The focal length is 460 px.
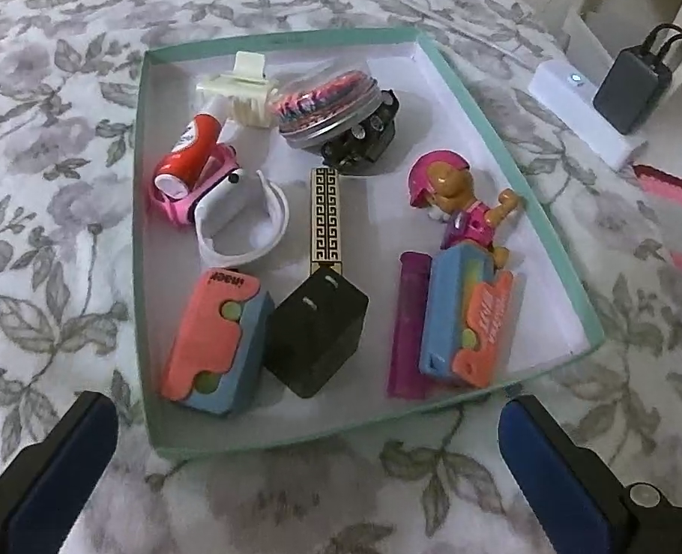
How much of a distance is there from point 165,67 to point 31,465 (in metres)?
0.34

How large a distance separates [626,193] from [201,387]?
1.168 feet

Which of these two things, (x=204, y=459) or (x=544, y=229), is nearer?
(x=204, y=459)

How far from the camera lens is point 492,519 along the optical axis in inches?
7.94

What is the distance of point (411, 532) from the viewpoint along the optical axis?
19.6cm

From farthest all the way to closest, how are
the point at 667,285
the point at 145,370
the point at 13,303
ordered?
the point at 667,285 > the point at 13,303 > the point at 145,370

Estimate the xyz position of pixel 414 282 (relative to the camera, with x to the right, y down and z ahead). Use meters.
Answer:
(0.040, 0.003, 0.251)

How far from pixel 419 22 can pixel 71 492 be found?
482 mm

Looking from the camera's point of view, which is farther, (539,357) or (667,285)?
(667,285)

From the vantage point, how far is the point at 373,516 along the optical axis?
19.9 centimetres

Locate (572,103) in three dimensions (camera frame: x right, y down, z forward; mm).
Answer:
(210, -152, 355)

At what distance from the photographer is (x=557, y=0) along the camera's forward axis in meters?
0.51

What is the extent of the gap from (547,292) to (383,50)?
0.819 ft

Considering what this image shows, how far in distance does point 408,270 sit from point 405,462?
0.342 feet

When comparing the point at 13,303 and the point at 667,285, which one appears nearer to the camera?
the point at 13,303

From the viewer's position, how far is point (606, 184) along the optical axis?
1.102ft

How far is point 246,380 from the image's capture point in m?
0.21

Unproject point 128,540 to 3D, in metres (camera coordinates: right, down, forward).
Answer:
(-0.097, 0.126, 0.176)

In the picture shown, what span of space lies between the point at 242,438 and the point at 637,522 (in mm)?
181

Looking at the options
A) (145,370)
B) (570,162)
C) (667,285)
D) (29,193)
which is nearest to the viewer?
(145,370)

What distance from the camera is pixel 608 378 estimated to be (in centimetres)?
24.8

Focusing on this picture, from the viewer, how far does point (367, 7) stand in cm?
43.3

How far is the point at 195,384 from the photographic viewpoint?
7.92 inches
